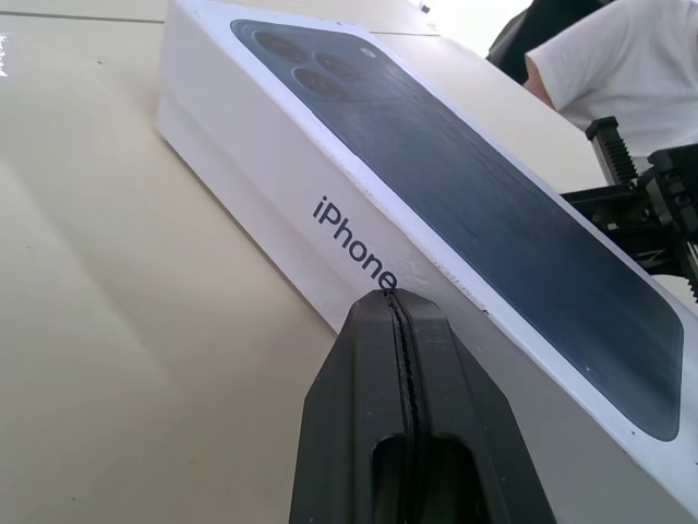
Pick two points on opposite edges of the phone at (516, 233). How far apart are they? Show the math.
Physical size ≈ 16.4 cm
Edge pixels: (301, 27), (680, 391)
Size in pixels = √((680 − 301)² + (391 − 27)²) = 525 px
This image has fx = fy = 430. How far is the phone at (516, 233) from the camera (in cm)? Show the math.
Distance = focal length × physical size / size in pixels = 430 × 16.4 / 525 = 13.4 cm
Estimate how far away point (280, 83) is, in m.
0.113
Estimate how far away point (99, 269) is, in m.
0.107
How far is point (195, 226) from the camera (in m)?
0.132
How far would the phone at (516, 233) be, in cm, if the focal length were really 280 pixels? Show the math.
Distance = focal length × physical size / size in pixels = 280 × 16.4 / 525 = 8.7 cm
